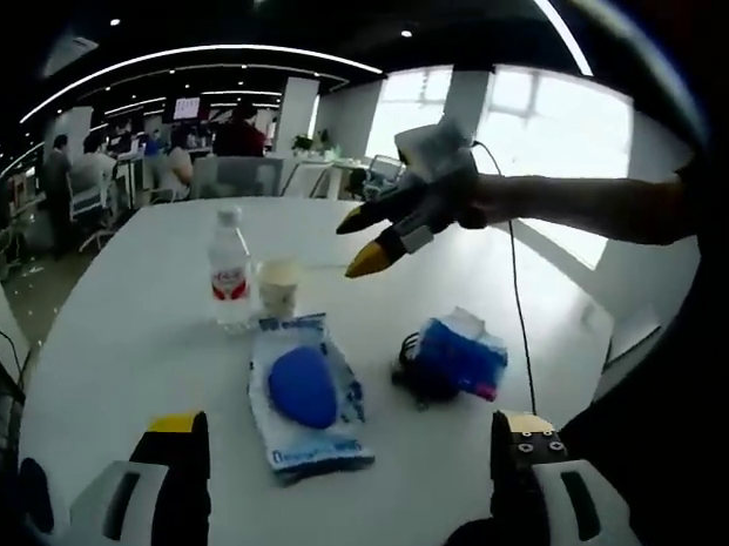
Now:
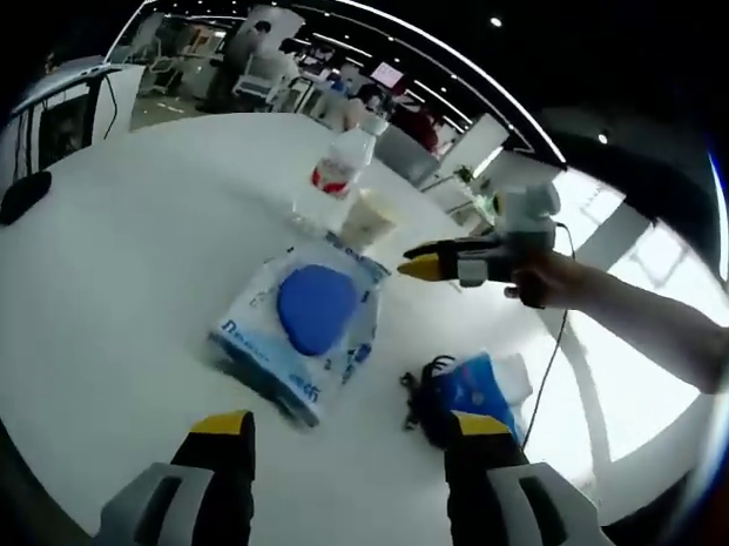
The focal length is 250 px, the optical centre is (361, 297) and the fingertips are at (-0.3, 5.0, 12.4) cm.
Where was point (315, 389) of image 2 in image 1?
[354, 441]
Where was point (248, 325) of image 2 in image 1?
[285, 444]
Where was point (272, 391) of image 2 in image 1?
[334, 466]
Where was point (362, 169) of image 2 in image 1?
[248, 261]
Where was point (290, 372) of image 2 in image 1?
[334, 446]
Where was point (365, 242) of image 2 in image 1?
[291, 306]
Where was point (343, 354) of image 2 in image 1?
[345, 402]
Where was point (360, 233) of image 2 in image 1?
[283, 304]
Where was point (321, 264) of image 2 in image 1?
[279, 356]
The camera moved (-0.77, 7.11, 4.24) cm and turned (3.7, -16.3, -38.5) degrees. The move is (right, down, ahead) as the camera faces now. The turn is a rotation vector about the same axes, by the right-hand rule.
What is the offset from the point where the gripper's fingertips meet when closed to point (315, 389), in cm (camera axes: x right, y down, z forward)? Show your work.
Match in image 1: (354, 441)
Lens distortion: too large to triangulate
Estimated depth ~ 17.8 cm
Right of the camera ~ -3.5 cm
Down from the camera ~ 7.0 cm
From the fingertips = (right, down, depth) - fingertips = (-3.5, 7.0, 17.8) - (-0.3, 5.0, 12.4) = (-3.2, 2.0, 5.4) cm
Is that point where the fingertips would close? no
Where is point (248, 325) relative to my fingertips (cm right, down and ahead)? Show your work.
Match in image 1: (285, 444)
Lens distortion: too large to triangulate
Estimated depth ~ 17.3 cm
Right of the camera ~ -8.5 cm
Down from the camera ~ 2.2 cm
From the fingertips = (right, down, depth) - fingertips = (-8.5, 2.2, 17.3) - (-0.3, 5.0, 12.4) = (-8.2, -2.8, 4.9) cm
Is that point where the fingertips would close? no
